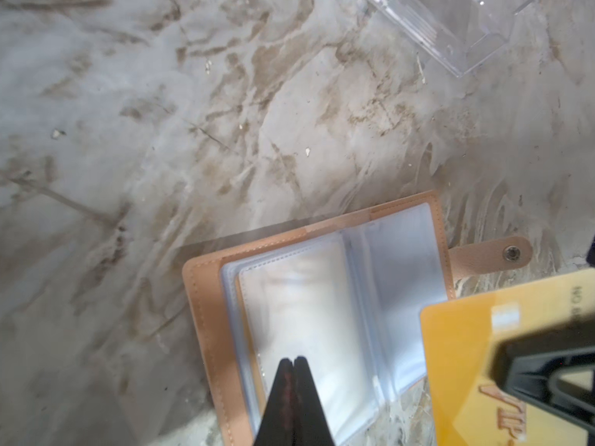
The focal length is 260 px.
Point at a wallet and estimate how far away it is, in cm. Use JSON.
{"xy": [324, 291], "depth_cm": 12.6}
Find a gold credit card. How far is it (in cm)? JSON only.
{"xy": [479, 416], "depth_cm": 9.5}
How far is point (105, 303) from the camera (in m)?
0.097
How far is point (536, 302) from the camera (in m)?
0.085
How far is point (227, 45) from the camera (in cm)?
12.1
